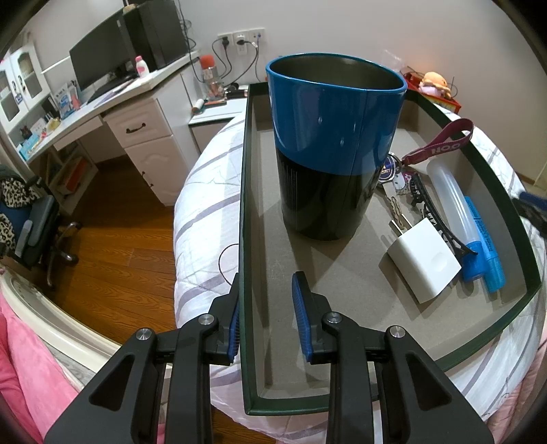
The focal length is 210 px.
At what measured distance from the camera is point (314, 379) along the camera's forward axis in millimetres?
100

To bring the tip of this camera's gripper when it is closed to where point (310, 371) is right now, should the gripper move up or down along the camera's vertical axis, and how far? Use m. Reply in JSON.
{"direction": "down", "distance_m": 0.054}

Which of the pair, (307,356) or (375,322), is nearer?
(307,356)

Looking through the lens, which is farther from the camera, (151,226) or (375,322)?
(151,226)

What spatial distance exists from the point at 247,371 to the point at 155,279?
101.8 cm

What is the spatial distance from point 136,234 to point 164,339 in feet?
4.080

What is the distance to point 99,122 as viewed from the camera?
2.032ft

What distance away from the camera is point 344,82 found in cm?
9.8

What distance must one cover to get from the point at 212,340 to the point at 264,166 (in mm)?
166

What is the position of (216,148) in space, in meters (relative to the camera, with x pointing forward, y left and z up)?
(0.232, 0.060, 0.089)

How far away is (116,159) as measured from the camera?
154.0 cm

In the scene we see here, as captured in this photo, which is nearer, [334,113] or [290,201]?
[334,113]

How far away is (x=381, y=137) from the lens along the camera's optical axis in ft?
0.247

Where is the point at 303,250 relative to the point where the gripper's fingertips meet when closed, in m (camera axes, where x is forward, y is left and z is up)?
(0.018, -0.025, 0.016)

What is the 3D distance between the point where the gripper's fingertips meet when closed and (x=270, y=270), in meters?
0.013

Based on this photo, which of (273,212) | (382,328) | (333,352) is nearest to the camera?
(333,352)

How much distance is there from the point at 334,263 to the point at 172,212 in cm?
114.1

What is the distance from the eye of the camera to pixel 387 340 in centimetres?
6.1

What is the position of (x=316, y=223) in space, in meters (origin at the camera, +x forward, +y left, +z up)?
(0.132, -0.031, 0.000)

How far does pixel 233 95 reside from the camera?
90.5 centimetres

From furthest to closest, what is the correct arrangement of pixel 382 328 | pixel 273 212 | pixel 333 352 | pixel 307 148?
pixel 273 212, pixel 382 328, pixel 307 148, pixel 333 352

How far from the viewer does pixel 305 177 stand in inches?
4.08

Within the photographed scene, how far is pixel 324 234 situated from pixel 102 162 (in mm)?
2295

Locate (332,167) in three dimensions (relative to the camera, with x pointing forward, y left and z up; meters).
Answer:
(0.091, -0.030, 0.026)

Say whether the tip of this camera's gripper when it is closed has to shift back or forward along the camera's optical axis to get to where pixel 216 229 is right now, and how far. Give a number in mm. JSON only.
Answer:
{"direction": "forward", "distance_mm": 36}

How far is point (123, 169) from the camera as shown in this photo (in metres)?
1.469

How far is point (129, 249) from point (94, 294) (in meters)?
0.376
